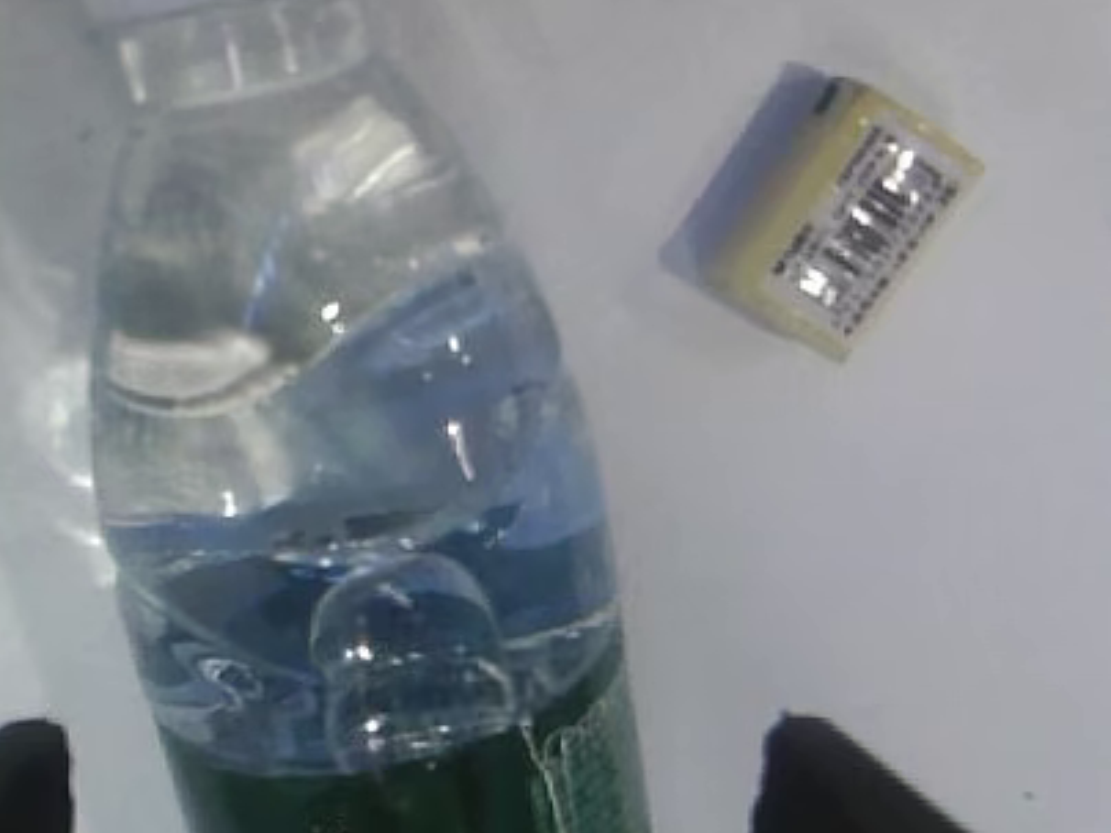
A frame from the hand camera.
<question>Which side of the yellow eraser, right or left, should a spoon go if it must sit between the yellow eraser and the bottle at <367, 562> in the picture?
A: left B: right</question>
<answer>A</answer>
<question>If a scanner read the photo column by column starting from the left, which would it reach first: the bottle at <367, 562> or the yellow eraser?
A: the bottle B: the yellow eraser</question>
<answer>A</answer>
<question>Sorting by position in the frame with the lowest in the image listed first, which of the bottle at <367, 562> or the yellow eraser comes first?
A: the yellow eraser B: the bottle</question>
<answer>B</answer>
